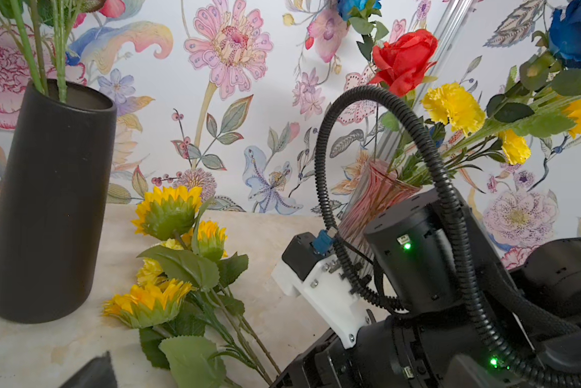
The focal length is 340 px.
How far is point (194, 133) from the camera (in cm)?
59.9
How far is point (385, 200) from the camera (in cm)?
56.4
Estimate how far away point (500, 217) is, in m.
0.68
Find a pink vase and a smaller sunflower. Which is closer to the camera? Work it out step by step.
Pink vase: at (385, 190), depth ≈ 55.8 cm
Smaller sunflower: at (166, 210), depth ≈ 43.2 cm
Depths: 43.2 < 55.8
Closer: smaller sunflower
